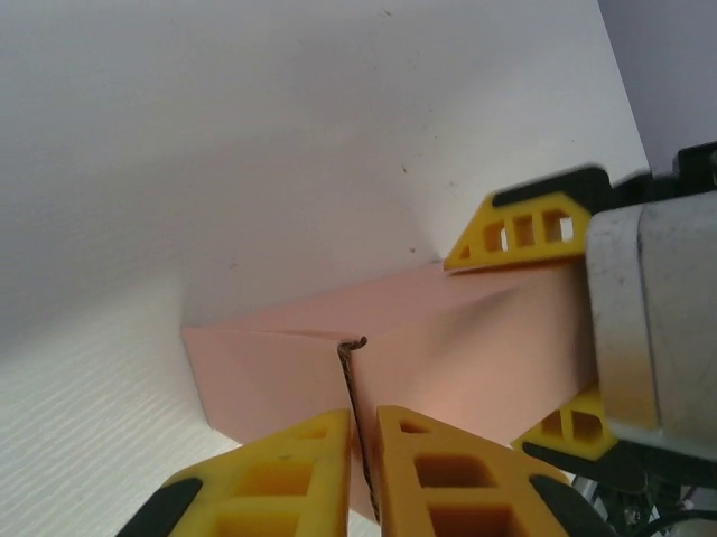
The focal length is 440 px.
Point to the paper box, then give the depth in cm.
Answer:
[270, 358], 11.8 cm

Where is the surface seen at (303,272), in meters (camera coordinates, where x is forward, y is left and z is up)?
(0.204, 0.024, -0.002)

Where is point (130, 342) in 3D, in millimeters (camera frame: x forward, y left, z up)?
(156, 80, -27)

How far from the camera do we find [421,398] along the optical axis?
4.10 inches

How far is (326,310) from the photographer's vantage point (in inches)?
5.85

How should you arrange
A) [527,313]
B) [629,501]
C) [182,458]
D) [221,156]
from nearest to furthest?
[527,313] → [182,458] → [221,156] → [629,501]

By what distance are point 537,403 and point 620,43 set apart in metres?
0.531

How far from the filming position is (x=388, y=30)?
10.14 inches

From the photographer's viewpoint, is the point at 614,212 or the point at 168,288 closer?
the point at 614,212

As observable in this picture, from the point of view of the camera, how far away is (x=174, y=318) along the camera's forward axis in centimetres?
16.6

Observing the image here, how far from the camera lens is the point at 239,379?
0.136 metres

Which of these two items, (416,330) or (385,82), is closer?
(416,330)

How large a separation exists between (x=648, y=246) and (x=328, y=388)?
0.088 metres

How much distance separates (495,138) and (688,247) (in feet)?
0.754

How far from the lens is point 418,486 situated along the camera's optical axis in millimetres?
61

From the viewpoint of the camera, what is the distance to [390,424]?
80mm

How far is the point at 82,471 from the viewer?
0.143m

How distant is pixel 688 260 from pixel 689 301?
0.034 feet
